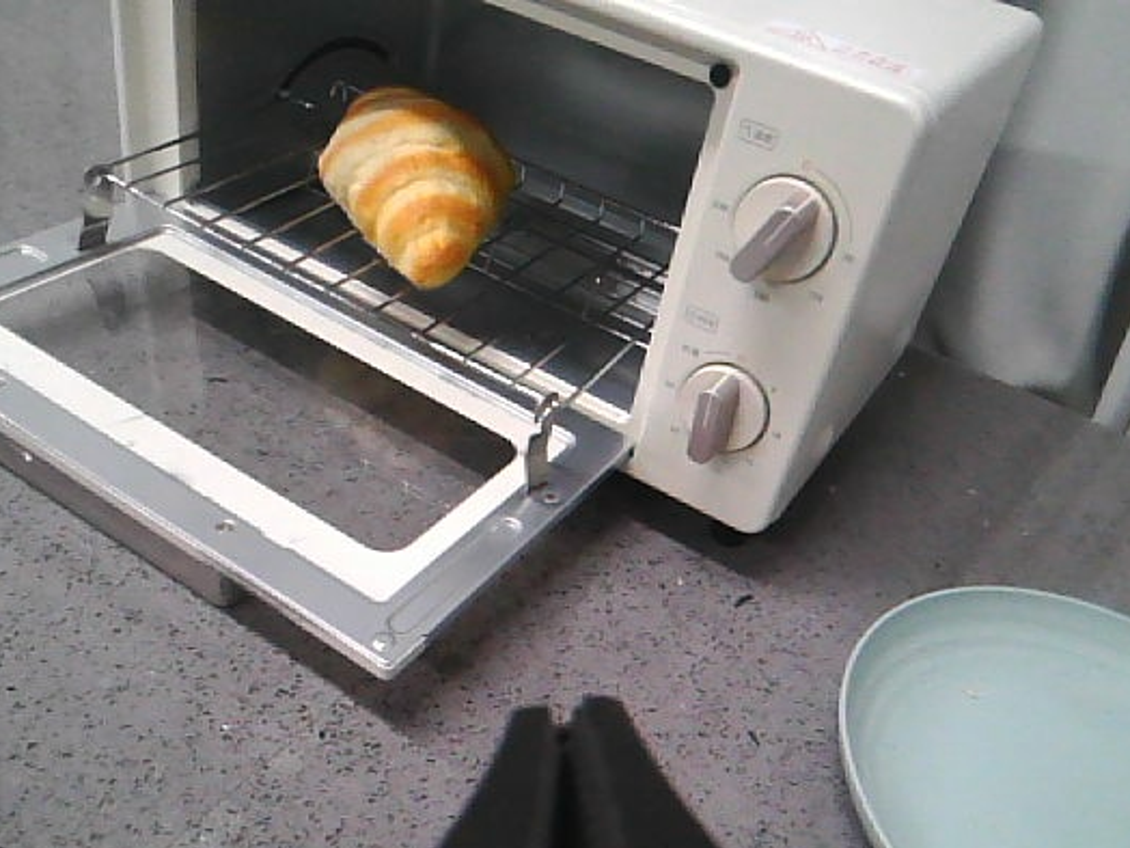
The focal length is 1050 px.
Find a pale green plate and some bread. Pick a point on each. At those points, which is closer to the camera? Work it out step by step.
Pale green plate: pixel (1051, 756), depth: about 39.4 cm
Bread: pixel (415, 167), depth: about 43.5 cm
Comparison: 39.4 < 43.5
Closer: pale green plate
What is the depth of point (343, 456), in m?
0.46
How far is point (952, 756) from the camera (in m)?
0.39
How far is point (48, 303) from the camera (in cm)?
46.5
